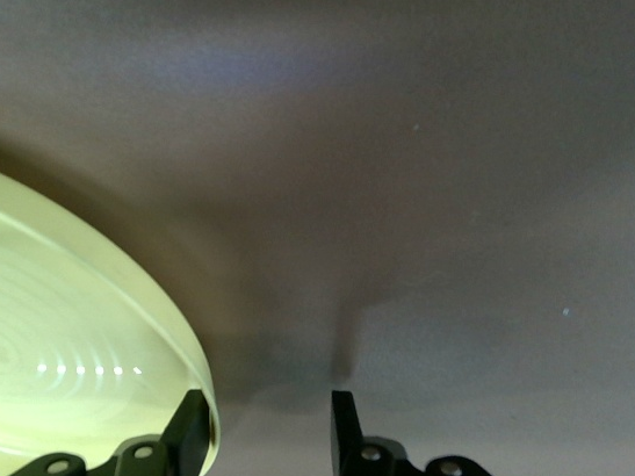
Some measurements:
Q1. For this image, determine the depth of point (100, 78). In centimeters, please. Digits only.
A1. 9.6

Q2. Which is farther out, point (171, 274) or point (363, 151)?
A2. point (171, 274)

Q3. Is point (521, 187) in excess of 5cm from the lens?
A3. Yes.

